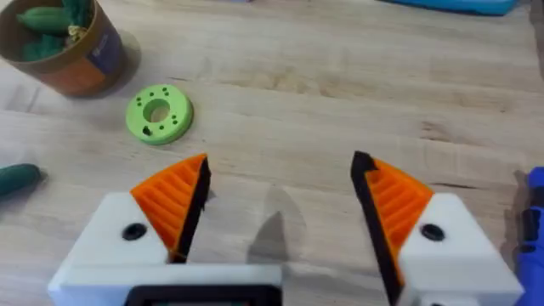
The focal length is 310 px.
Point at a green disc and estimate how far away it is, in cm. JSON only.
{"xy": [159, 110], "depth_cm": 44.7}
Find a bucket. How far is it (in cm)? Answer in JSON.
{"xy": [82, 70], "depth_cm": 41.0}
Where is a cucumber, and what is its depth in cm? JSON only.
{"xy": [46, 19], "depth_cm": 42.5}
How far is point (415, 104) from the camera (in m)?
0.425
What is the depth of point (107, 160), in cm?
42.5
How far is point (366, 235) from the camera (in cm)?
36.5
